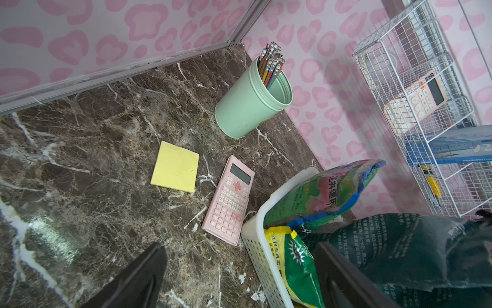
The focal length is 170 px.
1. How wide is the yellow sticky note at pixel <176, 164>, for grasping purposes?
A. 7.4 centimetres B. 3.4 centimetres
A. 7.4 centimetres
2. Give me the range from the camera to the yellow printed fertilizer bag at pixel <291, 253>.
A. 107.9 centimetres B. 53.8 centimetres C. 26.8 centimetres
C. 26.8 centimetres
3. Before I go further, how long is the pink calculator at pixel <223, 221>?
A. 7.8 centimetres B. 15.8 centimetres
B. 15.8 centimetres
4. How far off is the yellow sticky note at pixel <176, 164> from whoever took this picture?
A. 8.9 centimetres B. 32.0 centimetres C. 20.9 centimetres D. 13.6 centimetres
B. 32.0 centimetres
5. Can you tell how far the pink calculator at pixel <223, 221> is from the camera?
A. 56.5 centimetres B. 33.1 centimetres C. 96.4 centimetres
B. 33.1 centimetres
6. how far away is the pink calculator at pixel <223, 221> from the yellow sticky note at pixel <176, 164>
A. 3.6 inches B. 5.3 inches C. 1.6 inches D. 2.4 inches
B. 5.3 inches
